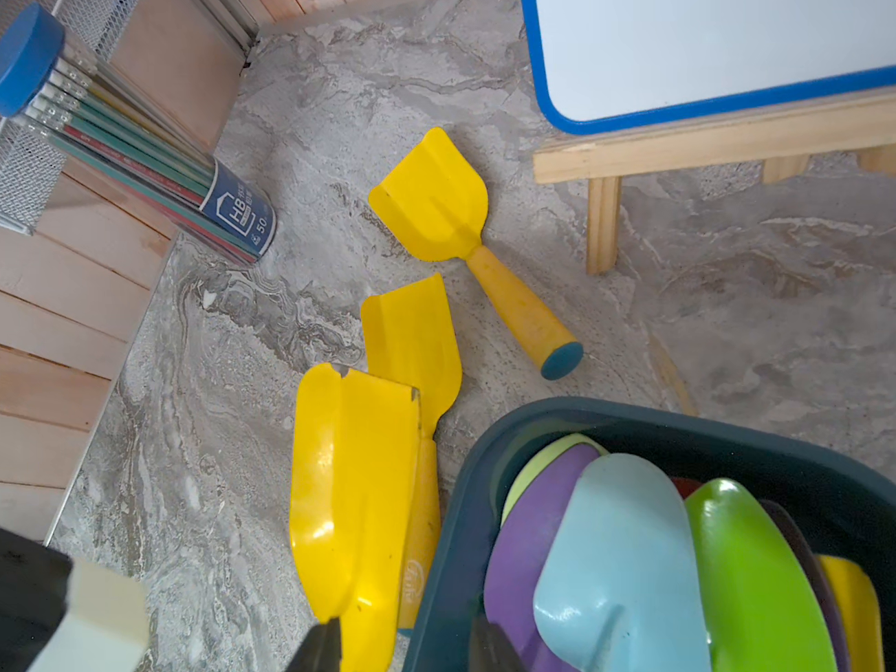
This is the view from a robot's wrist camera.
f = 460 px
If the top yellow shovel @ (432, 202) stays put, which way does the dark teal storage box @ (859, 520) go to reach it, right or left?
left
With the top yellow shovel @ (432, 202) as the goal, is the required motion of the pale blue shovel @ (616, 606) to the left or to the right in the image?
left
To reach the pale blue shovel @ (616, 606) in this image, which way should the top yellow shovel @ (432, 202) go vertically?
down
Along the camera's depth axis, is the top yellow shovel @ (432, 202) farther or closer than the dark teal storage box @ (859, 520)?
farther
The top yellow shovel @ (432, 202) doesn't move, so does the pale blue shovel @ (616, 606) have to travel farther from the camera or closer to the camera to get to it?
farther
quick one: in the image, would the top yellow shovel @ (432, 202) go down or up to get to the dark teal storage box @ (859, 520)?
down
